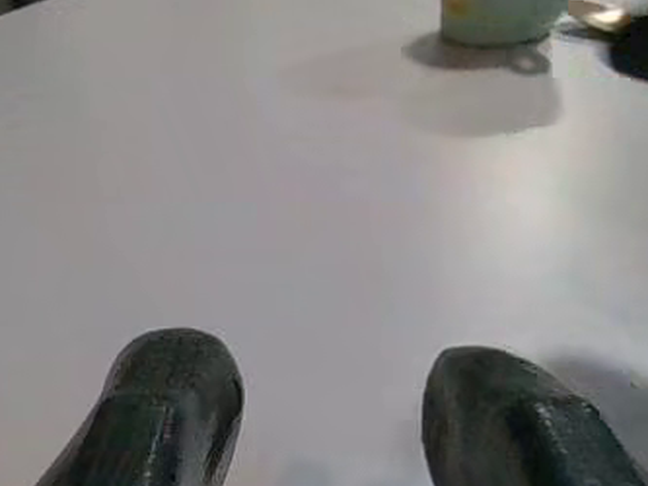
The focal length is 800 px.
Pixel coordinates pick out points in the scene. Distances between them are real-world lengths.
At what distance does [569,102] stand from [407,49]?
137 millimetres

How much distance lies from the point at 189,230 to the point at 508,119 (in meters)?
0.19

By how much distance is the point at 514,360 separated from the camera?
94 millimetres

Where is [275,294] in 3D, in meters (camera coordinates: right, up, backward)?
(-0.020, -0.022, -0.320)

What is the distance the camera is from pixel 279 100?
502 mm

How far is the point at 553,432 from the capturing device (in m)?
0.07

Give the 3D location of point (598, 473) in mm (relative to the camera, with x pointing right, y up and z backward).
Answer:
(23, -20, -67)

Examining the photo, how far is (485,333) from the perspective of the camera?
0.951 ft

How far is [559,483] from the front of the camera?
6.6 cm

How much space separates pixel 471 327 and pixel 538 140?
0.17 m

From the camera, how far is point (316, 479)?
23.3 centimetres

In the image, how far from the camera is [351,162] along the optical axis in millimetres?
419

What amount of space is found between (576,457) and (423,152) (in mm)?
361

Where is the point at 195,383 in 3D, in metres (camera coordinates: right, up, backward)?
(-0.014, -0.016, -0.085)

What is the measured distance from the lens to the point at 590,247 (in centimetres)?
33.2

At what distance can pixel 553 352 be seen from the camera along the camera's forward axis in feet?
0.91

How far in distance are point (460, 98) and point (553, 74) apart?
6.5 cm
